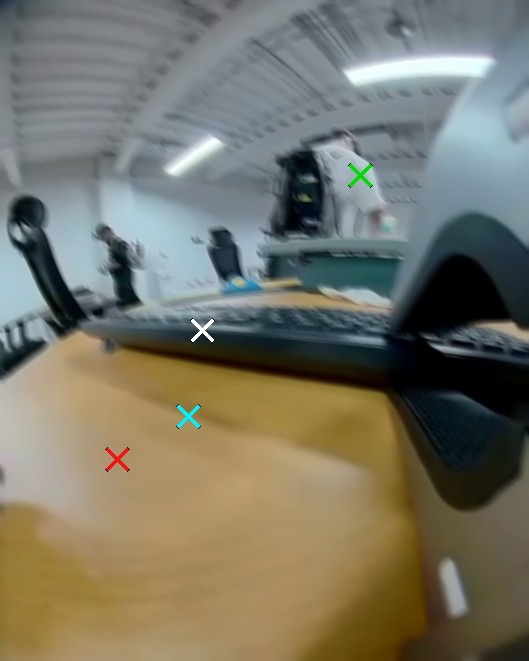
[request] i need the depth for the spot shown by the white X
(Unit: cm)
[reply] 13.7
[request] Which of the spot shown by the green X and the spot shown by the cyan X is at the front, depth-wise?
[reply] spot shown by the cyan X
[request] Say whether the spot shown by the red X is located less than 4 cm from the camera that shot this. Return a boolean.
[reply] false
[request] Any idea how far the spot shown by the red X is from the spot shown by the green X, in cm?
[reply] 119.3
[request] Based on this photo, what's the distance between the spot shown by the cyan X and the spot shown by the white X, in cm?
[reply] 5.7
